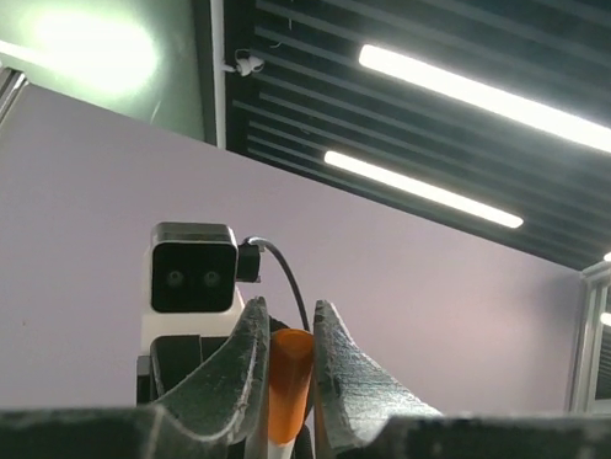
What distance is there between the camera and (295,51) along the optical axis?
2.319 m

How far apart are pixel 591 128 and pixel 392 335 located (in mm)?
1448

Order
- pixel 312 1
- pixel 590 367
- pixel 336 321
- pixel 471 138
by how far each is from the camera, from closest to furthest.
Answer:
pixel 336 321
pixel 590 367
pixel 312 1
pixel 471 138

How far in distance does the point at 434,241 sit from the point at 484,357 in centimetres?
20.4

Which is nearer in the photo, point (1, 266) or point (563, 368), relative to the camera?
point (1, 266)

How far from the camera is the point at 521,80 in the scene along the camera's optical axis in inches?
78.95

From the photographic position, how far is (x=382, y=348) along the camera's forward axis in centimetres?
82.1

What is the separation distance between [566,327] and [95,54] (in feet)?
4.966

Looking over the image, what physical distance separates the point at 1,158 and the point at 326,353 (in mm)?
885

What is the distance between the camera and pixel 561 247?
2.760 meters

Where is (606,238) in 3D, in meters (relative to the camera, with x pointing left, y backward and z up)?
(-1.473, -2.584, -0.043)

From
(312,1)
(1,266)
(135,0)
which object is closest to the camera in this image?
(1,266)

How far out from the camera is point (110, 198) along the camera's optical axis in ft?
2.740

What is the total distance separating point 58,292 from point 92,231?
104mm

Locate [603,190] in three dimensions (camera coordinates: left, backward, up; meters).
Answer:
(-1.303, -2.324, 0.171)

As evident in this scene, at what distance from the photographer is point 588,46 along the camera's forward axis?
181.2cm

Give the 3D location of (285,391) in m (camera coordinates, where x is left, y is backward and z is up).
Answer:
(0.005, -0.126, -0.039)

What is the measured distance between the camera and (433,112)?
2294mm

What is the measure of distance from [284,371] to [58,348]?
74.0 cm

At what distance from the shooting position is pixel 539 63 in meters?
1.929

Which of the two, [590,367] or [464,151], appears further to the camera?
[464,151]

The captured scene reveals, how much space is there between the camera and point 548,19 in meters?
1.785

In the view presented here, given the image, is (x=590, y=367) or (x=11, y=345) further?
(x=590, y=367)
